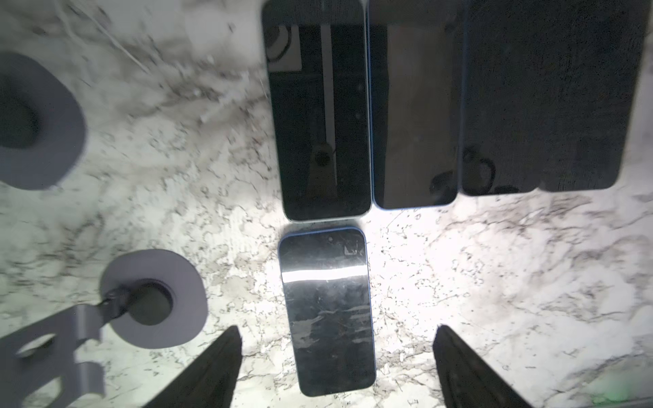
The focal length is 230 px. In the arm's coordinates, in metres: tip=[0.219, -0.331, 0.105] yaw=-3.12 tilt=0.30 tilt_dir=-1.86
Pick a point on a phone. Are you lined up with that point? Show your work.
Phone: at (323, 258)
Going straight down, the gripper lands at: (323, 254)
Error right in the image ~ 0.000 m
Error up in the image ~ -0.002 m
Image right, in the arm's axes = (cos(yaw), sin(yaw)) = (cos(-3.12), sin(-3.12)) = (-1.000, -0.022)
Image up, in the arm's axes = (-sin(yaw), cos(yaw)) = (0.022, -1.000)
Move = error right * image right + error up * image up = 0.000 * (-1.000, -0.022) + (-0.002) * (0.022, -1.000) = (0.000, 0.002) m
Goal = tip + move = (0.219, -0.331) + (0.000, 0.002) = (0.219, -0.329) m
Distance to move = sqrt(0.000**2 + 0.002**2) = 0.002 m
Lined up (within 0.02 m)? 0.002 < 0.02, so yes
